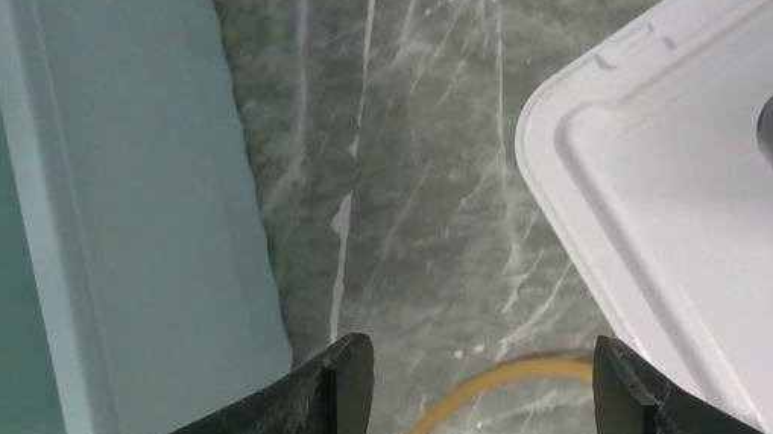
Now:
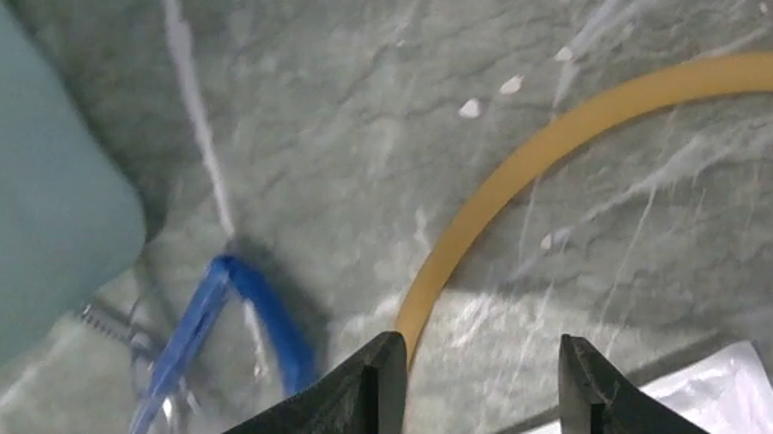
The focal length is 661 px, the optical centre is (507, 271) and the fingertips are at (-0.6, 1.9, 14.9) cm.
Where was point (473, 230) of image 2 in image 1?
[446, 410]
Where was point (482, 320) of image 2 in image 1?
out of view
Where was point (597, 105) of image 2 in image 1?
[515, 365]
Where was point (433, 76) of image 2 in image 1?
[446, 336]
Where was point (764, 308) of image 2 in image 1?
out of view
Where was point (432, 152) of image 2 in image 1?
[437, 369]
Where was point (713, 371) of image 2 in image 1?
out of view
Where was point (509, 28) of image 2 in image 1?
[483, 324]
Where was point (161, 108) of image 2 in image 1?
[318, 317]
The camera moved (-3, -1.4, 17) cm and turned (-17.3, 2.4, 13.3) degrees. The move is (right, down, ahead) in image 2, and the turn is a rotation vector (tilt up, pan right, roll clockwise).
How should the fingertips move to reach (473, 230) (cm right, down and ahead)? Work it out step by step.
In image 1: (446, 410)
Lens distortion: small
Corrected for the turn = (446, 410) rotated by (17.3, -2.4, -13.3) degrees = (430, 223)
Disparity in x = 430 - 473 = -43 px
Pixels from centre = 430 - 507 = -77 px
Depth = (focal length * move right - pixels from centre * move ahead) / disparity = (661 * (-3) - (-77) * 17) / (-43) = (-1983 - (-1309)) / (-43) = -674 / (-43) = 15.7 cm
Right of the camera = (x - centre x) * depth / focal length = (473 - 507) * 15.7 / 661 = -0.8 cm
Down from the camera = (y - centre y) * depth / focal length = (230 - 271) * 15.7 / 661 = -1.0 cm
From the fingertips = (right, down, depth) - fingertips = (-0.8, -1.0, 15.7) - (-0.6, 1.9, 14.9) = (-0.2, -2.9, 0.8) cm
If I closed now, would that point be between the fingertips? no
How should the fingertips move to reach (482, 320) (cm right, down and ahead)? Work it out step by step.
In image 1: out of view, so can't triangulate
Estimated depth ≈ 16.7 cm
Right of the camera = (x - centre x) * depth / focal length = (482 - 507) * 16.7 / 661 = -0.6 cm
Down from the camera = (y - centre y) * depth / focal length = (320 - 271) * 16.7 / 661 = 1.2 cm
From the fingertips = (right, down, depth) - fingertips = (-0.6, 1.2, 16.7) - (-0.6, 1.9, 14.9) = (0.0, -0.7, 1.8) cm
If I closed now, would that point be between the fingertips? no
